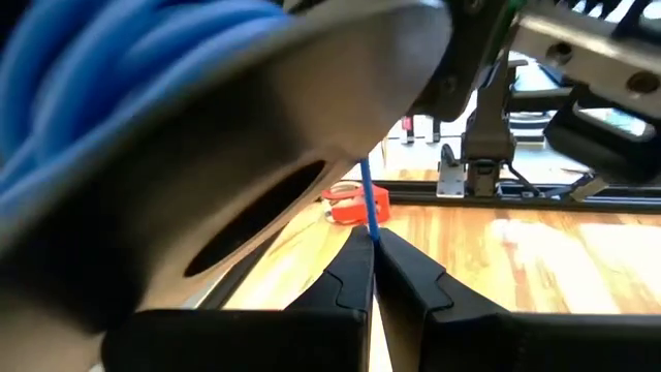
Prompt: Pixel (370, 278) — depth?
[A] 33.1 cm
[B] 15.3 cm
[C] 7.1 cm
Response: C

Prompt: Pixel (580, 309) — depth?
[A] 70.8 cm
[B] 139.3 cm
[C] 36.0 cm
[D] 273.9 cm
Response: C

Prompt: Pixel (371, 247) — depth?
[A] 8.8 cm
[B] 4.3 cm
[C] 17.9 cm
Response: A

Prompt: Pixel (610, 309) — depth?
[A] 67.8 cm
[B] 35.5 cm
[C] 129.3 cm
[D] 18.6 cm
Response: B

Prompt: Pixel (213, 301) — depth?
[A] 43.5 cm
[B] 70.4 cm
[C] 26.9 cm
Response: A

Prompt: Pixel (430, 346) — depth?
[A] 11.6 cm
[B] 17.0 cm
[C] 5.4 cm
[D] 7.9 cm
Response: C

